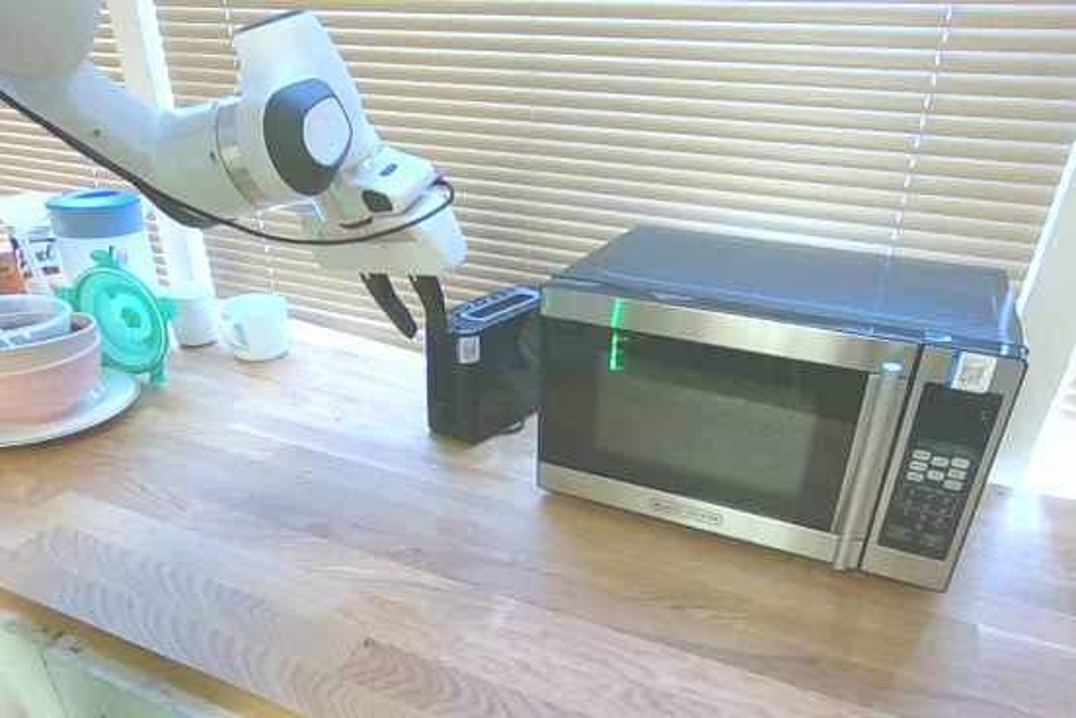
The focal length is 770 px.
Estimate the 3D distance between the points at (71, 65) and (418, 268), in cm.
36.3
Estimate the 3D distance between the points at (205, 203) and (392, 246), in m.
0.18
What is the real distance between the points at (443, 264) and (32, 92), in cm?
35.8
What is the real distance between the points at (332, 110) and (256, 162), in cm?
8.2
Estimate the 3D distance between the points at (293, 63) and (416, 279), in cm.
23.7
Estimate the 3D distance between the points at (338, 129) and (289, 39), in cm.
7.8
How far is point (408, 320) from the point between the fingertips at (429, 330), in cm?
2.8
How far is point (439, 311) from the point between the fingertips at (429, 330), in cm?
5.0
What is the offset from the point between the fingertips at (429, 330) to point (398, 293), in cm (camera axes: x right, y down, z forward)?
-3.3, -3.9, -1.8
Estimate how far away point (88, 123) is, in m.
0.57
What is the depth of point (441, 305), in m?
0.85
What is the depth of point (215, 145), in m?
0.62
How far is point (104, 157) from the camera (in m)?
0.60
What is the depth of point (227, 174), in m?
0.63
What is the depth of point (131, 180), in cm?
64.1
